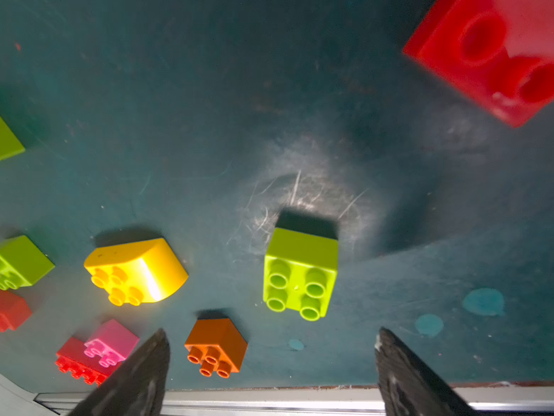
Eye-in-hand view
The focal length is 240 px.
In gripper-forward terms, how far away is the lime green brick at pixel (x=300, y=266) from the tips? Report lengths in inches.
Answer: 0.7 inches.
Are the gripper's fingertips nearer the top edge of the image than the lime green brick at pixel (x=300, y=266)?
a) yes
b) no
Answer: b
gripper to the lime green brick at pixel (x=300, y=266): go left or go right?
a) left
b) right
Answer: b
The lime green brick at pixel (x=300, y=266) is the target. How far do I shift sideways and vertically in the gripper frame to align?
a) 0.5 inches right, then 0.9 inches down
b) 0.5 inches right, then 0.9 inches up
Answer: b
